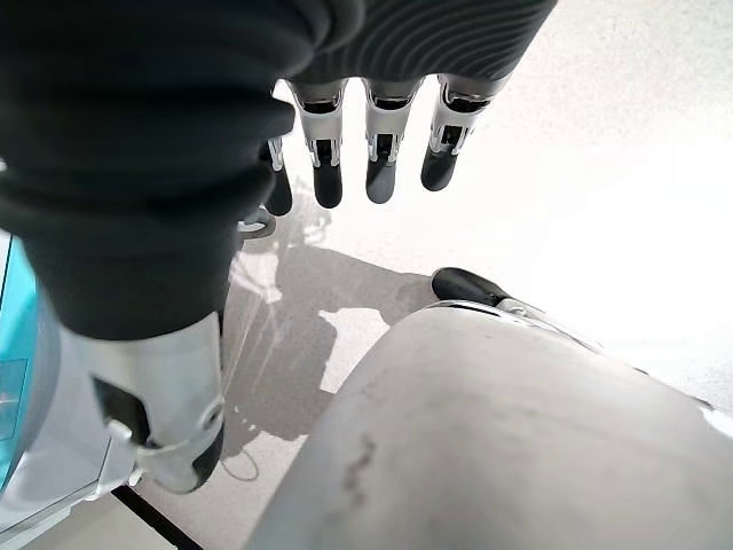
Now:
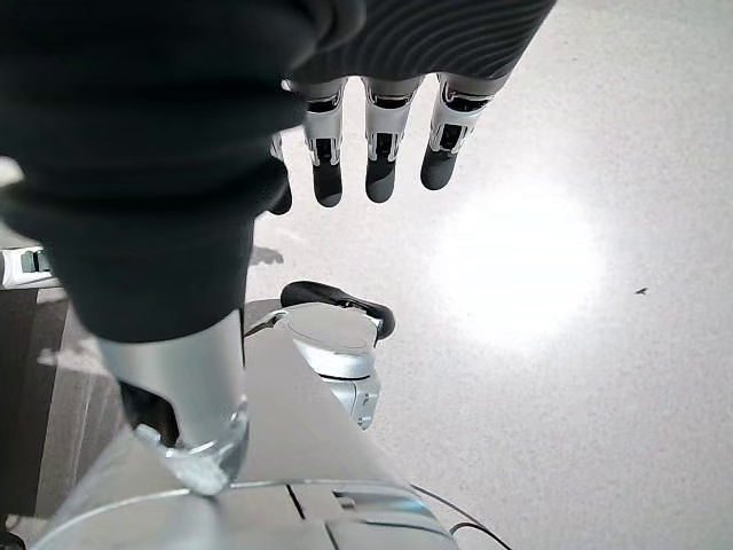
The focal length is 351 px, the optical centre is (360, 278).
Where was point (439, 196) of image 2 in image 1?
[631, 203]
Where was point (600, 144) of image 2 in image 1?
out of view
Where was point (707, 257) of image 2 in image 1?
out of view
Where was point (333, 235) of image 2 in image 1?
[494, 224]
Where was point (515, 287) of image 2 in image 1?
[699, 323]
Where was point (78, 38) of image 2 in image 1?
on the gripper
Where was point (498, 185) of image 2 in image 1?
[712, 203]
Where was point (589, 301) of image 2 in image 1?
out of view
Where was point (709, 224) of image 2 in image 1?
out of view
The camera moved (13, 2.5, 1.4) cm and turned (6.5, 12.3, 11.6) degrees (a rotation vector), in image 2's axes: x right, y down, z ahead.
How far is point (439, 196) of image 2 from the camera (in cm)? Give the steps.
Match in image 1: (631, 203)
Lens distortion: small
Corrected for the turn = (631, 203) rotated by (-6.5, -12.3, -11.6) degrees = (509, 212)
Parallax in x = 509 - 439 = 70 px
Pixels from centre = 509 - 360 = 149 px
Depth = (focal length * move right - pixels from centre * move ahead) / parallax = (351 * 13 - 149 * 1.4) / 70 = (4563 - 208.6) / 70 = 4354.4 / 70 = 62.2 cm
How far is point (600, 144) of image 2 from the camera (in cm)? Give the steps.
Match in image 1: out of view, so can't triangulate
Depth by eye ≈ 58.5 cm
